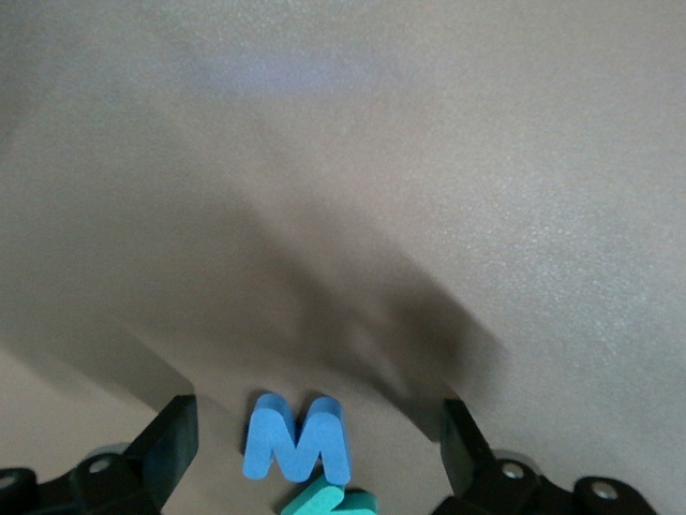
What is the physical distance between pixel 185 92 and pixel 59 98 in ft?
0.121

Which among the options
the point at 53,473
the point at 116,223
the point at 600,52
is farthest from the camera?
the point at 53,473

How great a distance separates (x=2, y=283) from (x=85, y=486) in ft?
0.263

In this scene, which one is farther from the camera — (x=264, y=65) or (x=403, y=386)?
(x=403, y=386)

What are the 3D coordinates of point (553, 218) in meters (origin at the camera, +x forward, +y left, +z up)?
(0.121, -0.060, 0.013)

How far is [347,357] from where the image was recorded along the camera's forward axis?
13.9cm

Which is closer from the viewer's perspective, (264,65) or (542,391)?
(264,65)

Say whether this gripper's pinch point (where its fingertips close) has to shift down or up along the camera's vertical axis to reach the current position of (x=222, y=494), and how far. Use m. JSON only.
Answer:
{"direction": "down", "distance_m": 0.028}

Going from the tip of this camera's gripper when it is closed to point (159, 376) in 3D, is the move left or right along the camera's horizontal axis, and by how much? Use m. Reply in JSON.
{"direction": "left", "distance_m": 0.055}

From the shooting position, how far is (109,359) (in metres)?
0.144

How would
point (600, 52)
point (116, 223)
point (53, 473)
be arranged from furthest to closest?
point (53, 473), point (116, 223), point (600, 52)

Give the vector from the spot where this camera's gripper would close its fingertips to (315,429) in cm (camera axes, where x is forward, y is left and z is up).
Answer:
(-2.4, 0.0, 0.5)

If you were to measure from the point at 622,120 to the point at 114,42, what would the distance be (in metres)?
0.139

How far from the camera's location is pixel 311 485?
15.6cm

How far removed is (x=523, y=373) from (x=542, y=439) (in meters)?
0.029

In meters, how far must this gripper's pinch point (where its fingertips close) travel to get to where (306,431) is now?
0.024

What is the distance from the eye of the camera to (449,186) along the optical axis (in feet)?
0.392

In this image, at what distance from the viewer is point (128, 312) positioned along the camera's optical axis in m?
0.137

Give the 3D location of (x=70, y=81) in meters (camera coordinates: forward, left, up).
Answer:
(0.115, 0.077, 0.051)

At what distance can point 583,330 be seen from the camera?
0.432ft

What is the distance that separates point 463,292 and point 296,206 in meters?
0.058

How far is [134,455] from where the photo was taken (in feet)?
0.373

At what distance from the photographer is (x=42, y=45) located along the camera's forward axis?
0.113 meters

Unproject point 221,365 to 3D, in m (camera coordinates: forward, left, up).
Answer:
(0.142, 0.043, -0.035)

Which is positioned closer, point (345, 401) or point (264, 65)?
point (264, 65)

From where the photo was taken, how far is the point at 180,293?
134mm

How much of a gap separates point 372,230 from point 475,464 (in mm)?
72
